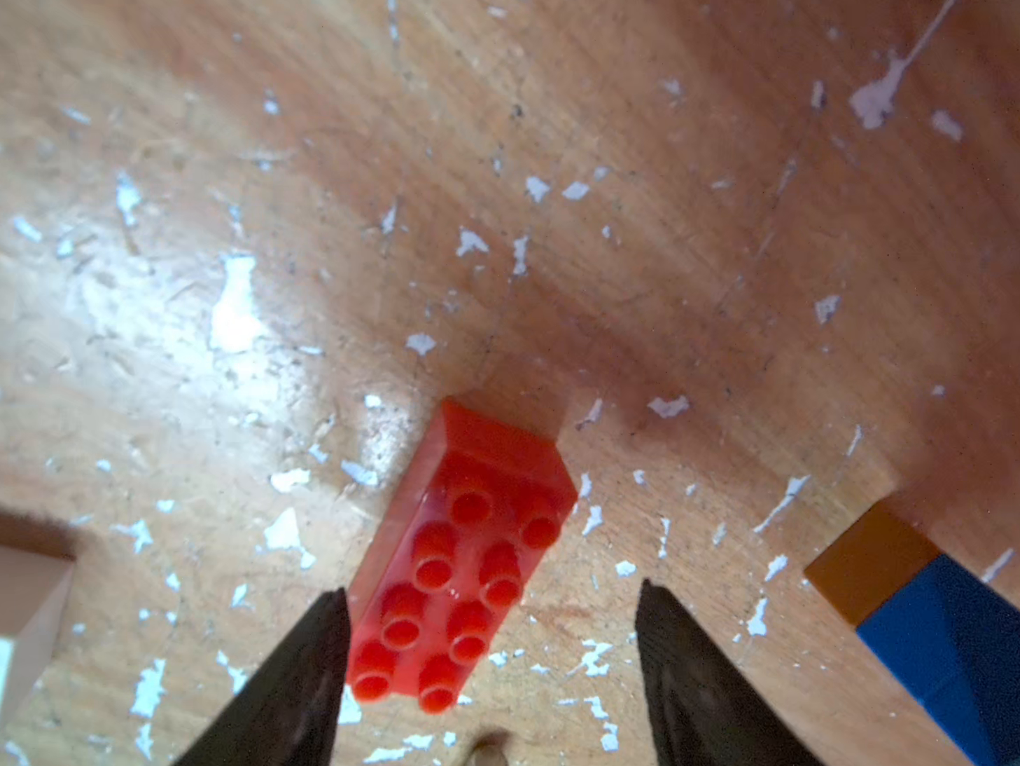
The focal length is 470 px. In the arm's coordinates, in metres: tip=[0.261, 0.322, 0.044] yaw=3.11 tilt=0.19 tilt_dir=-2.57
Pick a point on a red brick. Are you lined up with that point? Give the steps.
Red brick: at (475, 556)
Spot straight below the gripper: (493, 593)
Gap right in the image: about -0.003 m
Gap up in the image: about 0.008 m
Image right, in the arm's axes = (cos(yaw), sin(yaw)) = (cos(3.11), sin(3.11)) = (-1.000, 0.032)
Image up, in the arm's axes = (-sin(yaw), cos(yaw)) = (-0.032, -1.000)
Move = gap right * image right + gap up * image up = -0.003 * (-1.000, 0.032) + 0.008 * (-0.032, -1.000) = (0.003, -0.008) m
Goal = tip + move = (0.261, 0.322) + (0.003, -0.008) = (0.264, 0.314) m
Length of the move = sqrt(0.003^2 + (-0.008)^2) = 0.009 m
Lined up (within 0.02 m)? 0.009 < 0.02, so yes
